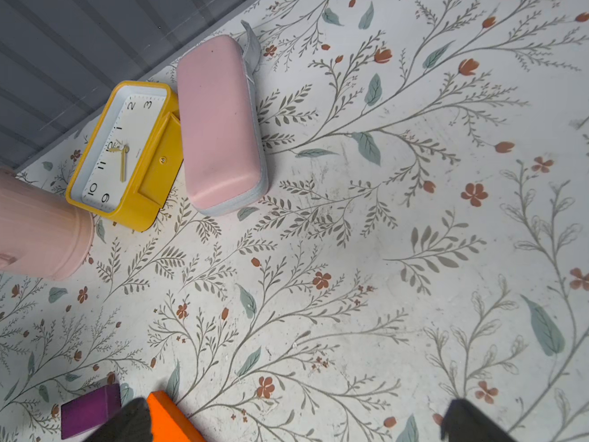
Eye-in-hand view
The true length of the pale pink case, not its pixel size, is 17.0cm.
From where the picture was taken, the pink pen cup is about 28.4cm away.
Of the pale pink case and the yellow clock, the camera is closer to the pale pink case.
